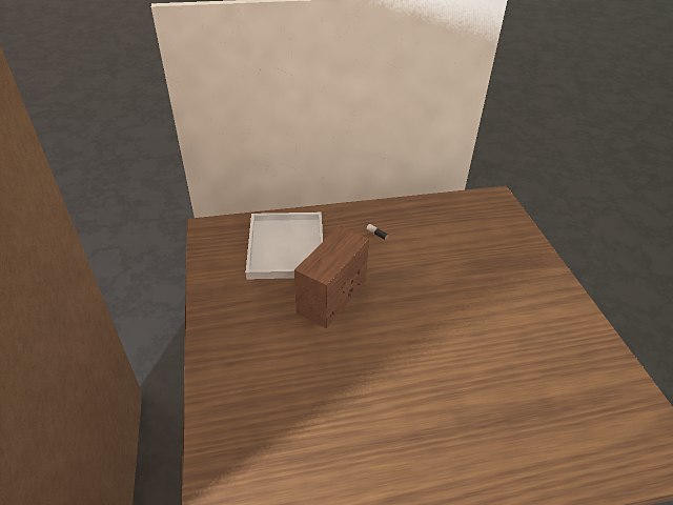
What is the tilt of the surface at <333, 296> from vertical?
0°
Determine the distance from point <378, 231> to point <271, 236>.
0.227 meters
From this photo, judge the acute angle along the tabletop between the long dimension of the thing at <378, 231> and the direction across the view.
42°
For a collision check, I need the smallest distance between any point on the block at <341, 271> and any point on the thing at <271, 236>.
0.008 meters
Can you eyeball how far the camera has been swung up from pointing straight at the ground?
48°
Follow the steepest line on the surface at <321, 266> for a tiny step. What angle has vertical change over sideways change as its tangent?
0°
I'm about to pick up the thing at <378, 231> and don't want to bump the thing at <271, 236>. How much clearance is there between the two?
0.097 meters
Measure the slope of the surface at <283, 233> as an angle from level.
0°
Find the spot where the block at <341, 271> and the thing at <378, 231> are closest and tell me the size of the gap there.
0.127 meters
